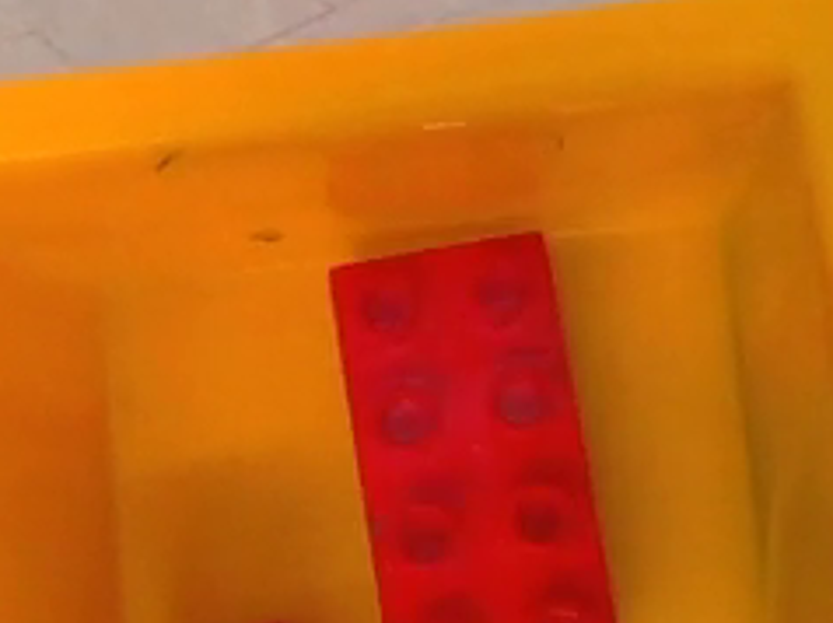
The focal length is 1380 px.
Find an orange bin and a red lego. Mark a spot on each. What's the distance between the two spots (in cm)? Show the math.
Orange bin: pixel (64, 446), depth ≈ 19.7 cm
Red lego: pixel (453, 334), depth ≈ 19.4 cm
Difference across the image ≈ 5.8 cm
Depth difference = 19.7 − 19.4 = 0.3 cm
Distance = √(difference across the image² + depth difference²) = √(5.8² + 0.3²) = 5.8 cm
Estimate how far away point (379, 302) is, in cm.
19.6
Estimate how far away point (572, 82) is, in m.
0.142
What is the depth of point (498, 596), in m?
0.188
